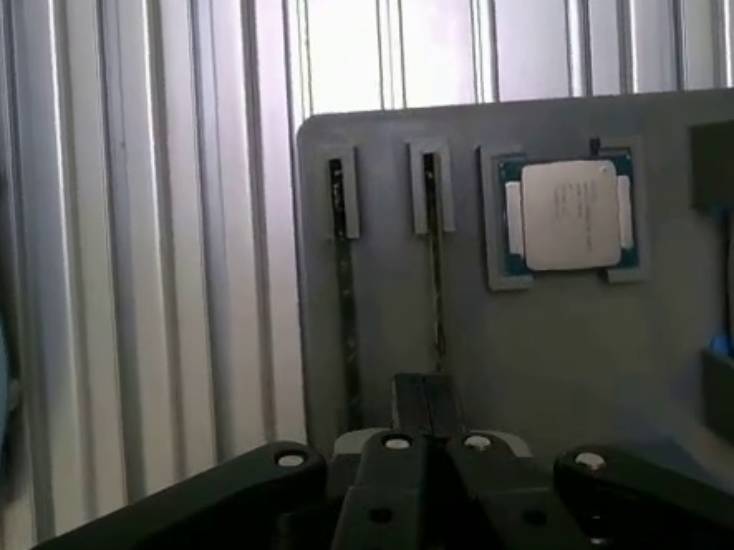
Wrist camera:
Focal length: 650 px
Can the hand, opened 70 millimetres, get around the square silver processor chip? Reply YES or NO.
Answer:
YES
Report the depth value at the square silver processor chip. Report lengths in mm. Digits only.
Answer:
256
